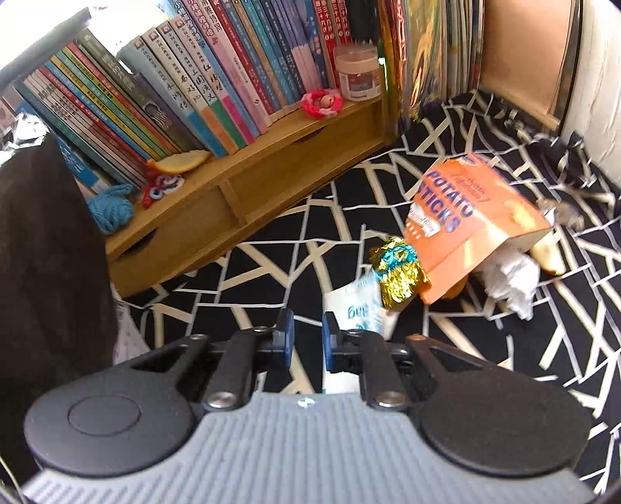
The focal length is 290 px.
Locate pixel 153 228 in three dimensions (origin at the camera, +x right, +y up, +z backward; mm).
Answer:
(-159, 22, -268)

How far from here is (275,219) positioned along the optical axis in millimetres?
338

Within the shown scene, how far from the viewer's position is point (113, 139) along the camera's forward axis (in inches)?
9.61

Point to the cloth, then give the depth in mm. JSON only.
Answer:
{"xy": [271, 271], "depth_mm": 297}

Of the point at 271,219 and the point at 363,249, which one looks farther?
the point at 271,219

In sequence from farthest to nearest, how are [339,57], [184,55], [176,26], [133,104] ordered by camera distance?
[339,57]
[133,104]
[184,55]
[176,26]

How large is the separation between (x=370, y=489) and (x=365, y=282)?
0.759 ft

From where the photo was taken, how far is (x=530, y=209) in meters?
0.213

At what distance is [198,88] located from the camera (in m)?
0.231

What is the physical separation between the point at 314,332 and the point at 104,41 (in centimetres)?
35.7

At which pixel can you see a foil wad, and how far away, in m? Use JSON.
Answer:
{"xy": [399, 271], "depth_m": 0.236}

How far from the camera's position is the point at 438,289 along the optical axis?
0.215 m

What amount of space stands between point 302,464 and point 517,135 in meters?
0.483

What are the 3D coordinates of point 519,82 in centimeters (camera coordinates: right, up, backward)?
(32.8, 26.0, -30.3)

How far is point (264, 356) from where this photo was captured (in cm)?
9.3

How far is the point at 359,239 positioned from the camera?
0.983ft

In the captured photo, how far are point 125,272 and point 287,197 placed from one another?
216mm

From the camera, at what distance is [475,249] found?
7.96 inches

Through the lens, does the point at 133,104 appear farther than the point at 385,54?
No
